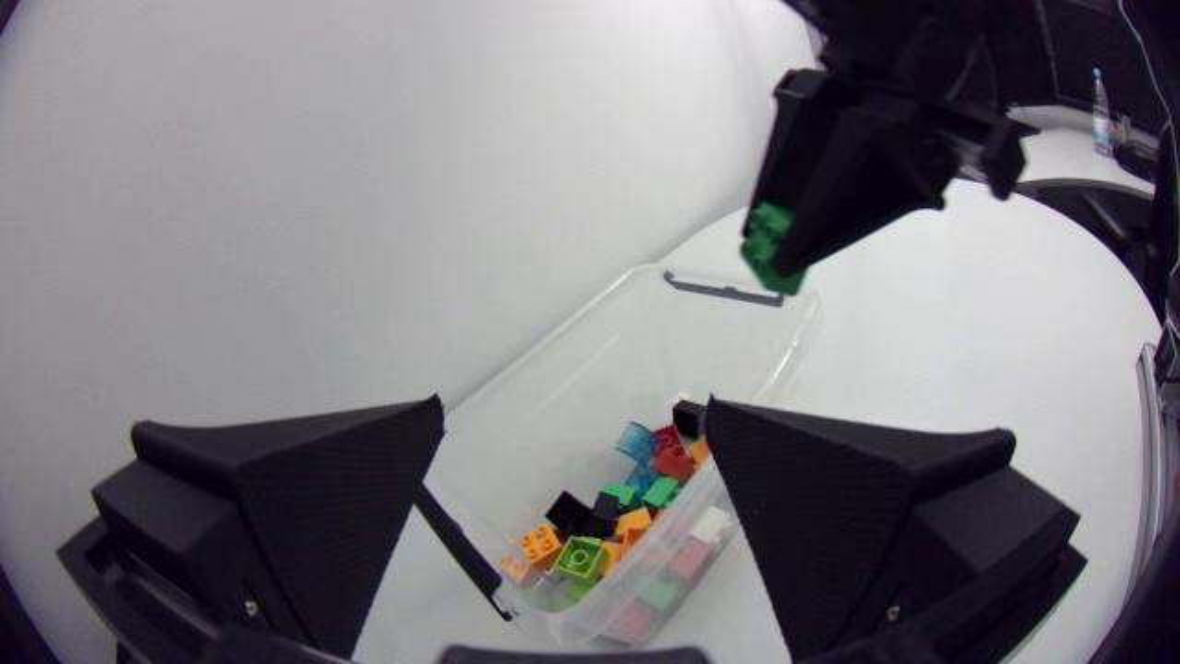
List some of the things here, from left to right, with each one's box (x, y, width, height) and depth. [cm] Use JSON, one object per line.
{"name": "clear plastic bin", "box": [426, 266, 391, 378], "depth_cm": 33.9}
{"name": "orange toy block", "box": [520, 524, 42, 44], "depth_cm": 30.9}
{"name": "red toy block", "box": [605, 599, 51, 45], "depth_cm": 21.5}
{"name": "orange toy block", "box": [616, 507, 35, 30], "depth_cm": 31.6}
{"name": "blue toy block", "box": [616, 422, 39, 43], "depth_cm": 37.8}
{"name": "blue toy block", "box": [625, 465, 35, 31], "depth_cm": 36.1}
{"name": "red toy block", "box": [651, 450, 42, 35], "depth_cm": 34.5}
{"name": "red toy block", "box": [653, 424, 31, 35], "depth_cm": 39.7}
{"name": "red toy block", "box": [667, 537, 45, 44], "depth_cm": 24.9}

